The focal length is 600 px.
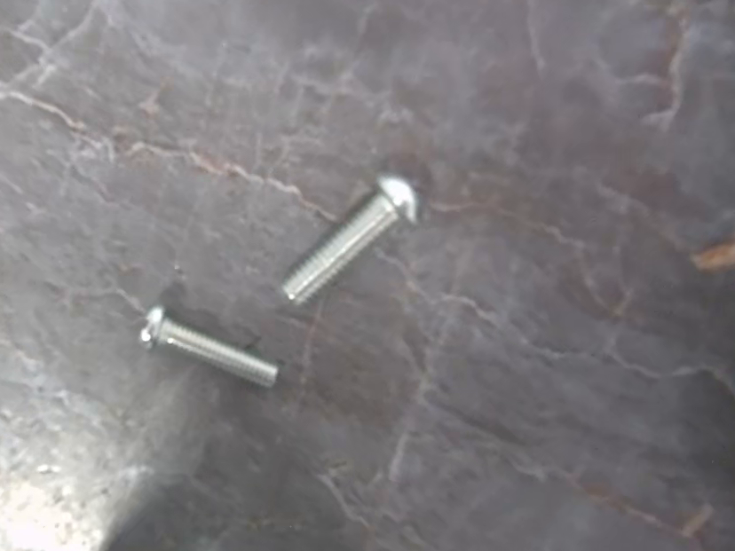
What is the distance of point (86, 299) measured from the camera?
0.294 ft

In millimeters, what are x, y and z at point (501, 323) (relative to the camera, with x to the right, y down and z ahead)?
(20, 7, 102)

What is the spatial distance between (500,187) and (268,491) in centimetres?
5.8

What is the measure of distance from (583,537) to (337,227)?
0.060m

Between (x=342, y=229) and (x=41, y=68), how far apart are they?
54 mm

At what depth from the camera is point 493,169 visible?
3.97 inches

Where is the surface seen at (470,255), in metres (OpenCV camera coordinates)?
(0.015, -0.003, 0.100)

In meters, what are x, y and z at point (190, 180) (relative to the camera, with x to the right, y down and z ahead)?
(-0.029, -0.014, 0.092)

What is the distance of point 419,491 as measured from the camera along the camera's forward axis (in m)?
0.100

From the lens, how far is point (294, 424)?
0.096 metres

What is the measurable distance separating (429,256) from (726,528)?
61mm

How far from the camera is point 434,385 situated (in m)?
0.100

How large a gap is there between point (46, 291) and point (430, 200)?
63 mm

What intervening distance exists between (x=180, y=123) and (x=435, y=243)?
0.145 feet

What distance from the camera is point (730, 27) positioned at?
0.349 ft

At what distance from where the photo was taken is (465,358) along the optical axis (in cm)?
10.1

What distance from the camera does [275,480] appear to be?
0.096 metres

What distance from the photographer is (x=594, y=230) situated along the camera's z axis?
0.340 ft
